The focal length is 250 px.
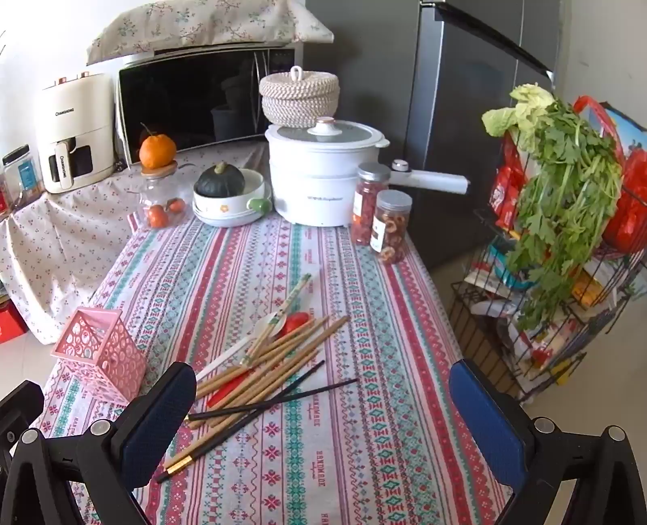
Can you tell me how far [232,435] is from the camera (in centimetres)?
28.1

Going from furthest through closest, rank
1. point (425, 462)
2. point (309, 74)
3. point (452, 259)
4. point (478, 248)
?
point (478, 248), point (452, 259), point (309, 74), point (425, 462)

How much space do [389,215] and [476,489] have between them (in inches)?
16.18

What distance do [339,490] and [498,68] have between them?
1041mm

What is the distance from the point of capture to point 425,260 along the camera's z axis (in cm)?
93.8

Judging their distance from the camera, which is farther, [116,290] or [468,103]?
[468,103]

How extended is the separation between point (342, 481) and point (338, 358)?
162 millimetres

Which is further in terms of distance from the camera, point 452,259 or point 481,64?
point 452,259

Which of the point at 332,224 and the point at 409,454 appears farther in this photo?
the point at 332,224

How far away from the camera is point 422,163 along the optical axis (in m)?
0.68

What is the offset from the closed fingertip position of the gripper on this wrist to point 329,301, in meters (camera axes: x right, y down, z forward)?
(0.006, 0.009, 0.326)

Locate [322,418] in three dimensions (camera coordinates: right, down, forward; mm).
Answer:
(-2, 163, 304)

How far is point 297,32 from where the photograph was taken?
0.58 m

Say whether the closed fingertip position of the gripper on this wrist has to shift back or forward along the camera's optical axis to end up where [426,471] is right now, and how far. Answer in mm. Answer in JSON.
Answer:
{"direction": "forward", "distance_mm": 115}

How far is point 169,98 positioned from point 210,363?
0.61 m

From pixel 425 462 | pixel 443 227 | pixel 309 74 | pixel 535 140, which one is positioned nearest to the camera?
pixel 425 462

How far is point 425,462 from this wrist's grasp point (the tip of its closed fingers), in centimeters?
23.0

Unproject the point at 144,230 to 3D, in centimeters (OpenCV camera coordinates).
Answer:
(-40.5, -9.2, 57.9)

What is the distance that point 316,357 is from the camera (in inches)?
14.68

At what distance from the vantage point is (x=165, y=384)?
0.08 meters

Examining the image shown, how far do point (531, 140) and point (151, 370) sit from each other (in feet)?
2.00

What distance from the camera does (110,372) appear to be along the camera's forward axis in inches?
9.76

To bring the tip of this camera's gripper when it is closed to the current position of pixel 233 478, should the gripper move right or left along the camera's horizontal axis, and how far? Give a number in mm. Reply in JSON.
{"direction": "left", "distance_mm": 94}

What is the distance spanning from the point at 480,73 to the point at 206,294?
85.4cm

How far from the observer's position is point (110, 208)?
63.9cm

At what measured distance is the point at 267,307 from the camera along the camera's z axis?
1.441 ft

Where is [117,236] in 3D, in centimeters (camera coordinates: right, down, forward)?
(-58.5, -9.8, 69.2)
